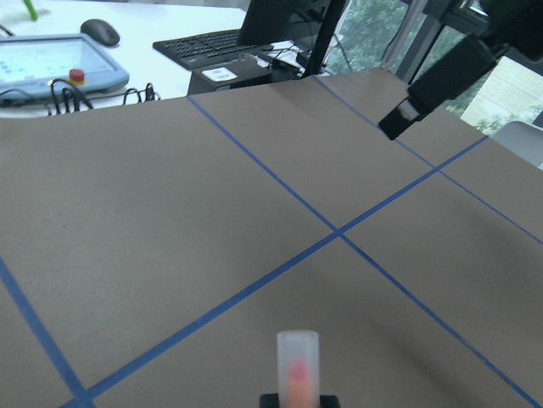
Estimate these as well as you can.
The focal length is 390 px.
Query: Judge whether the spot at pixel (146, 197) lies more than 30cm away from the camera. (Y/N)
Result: Y
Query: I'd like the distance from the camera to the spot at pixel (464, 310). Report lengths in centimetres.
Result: Estimated at 55.9cm.
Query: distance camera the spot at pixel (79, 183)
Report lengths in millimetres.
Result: That's 495mm.
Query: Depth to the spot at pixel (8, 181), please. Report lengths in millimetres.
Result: About 460mm from the camera.
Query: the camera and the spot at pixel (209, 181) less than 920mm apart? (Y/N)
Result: Y
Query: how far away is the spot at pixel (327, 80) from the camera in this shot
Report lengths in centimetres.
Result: It's roughly 100.5cm from the lens.
